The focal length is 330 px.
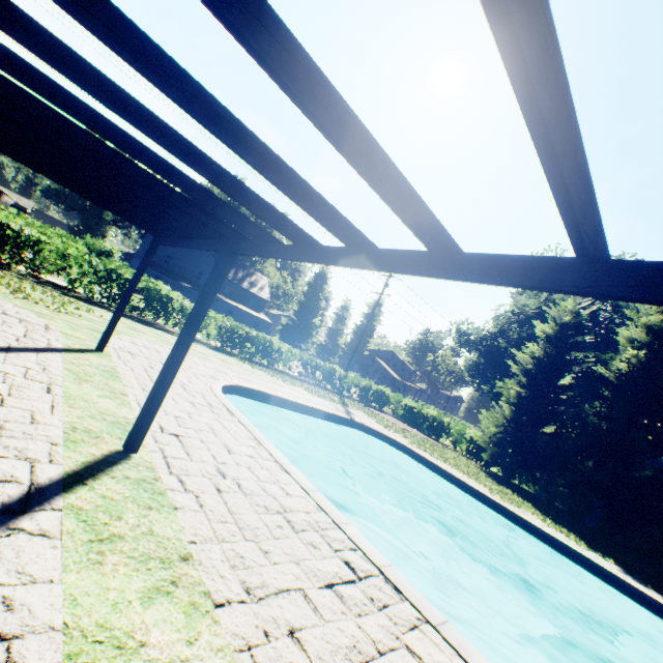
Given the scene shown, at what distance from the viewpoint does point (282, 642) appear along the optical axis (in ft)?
8.48

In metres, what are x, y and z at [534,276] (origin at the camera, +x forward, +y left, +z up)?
(1.59, -0.97, 0.27)

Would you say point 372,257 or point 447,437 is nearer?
point 372,257

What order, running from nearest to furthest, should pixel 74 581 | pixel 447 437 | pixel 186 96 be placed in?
1. pixel 186 96
2. pixel 74 581
3. pixel 447 437

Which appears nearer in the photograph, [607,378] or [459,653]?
[459,653]

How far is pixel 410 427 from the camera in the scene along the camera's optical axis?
84.8 ft

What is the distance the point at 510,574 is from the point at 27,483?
13818mm

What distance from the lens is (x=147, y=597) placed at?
8.04 ft

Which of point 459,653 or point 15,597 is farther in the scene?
point 459,653

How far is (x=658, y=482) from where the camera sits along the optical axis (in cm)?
1558

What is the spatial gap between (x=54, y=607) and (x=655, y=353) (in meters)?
23.5

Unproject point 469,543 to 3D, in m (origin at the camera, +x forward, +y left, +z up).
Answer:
(12.30, -5.13, -7.86)

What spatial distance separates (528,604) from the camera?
10.6 m

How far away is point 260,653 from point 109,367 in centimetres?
651

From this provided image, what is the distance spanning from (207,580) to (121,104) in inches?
146

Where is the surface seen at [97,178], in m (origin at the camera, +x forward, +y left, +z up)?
(4.70, 3.31, 2.16)

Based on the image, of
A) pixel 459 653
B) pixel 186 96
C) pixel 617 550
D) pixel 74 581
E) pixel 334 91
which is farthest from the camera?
pixel 617 550

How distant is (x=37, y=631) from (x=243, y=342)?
716 inches

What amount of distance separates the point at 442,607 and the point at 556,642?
3953 millimetres

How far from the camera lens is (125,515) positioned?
124 inches

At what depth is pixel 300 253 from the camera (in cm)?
315

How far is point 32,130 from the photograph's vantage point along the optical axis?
3.65 metres

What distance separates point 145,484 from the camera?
147 inches
